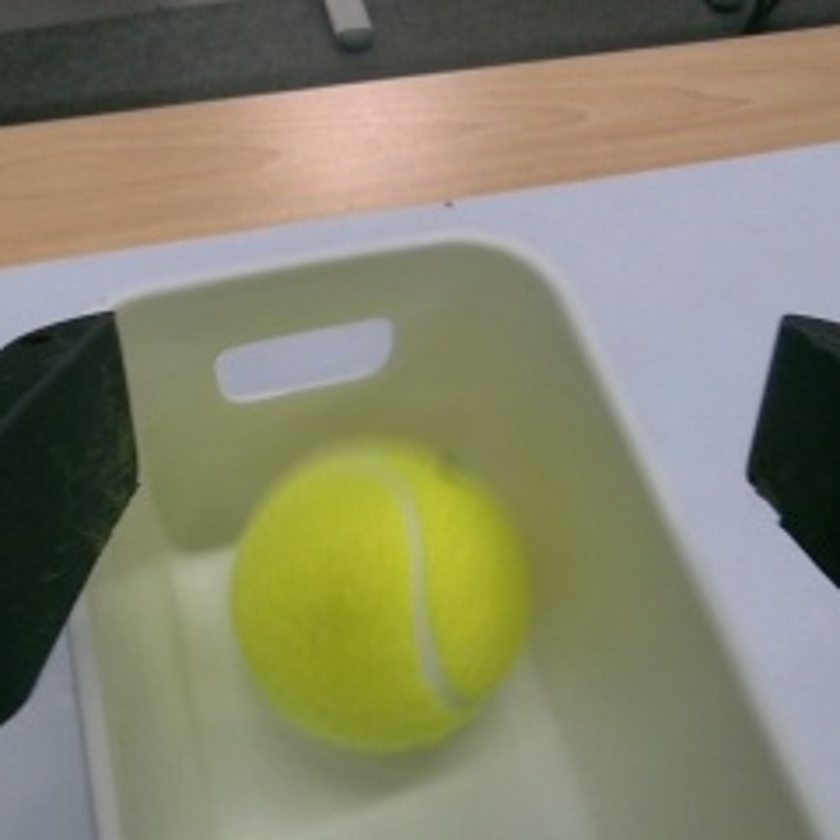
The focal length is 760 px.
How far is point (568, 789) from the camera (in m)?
0.181
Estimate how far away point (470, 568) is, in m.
0.148
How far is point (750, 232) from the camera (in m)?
0.288
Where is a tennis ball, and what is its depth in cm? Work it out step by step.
Location: (383, 568)
Edge pixels: (295, 720), (460, 473)
Apparent size = √((460 - 295)² + (720 - 473)²) = 297 px
Real size ≈ 6.0 cm
Distance = focal length × real size / apparent size = 760 × 6.0 / 297 = 15.4 cm
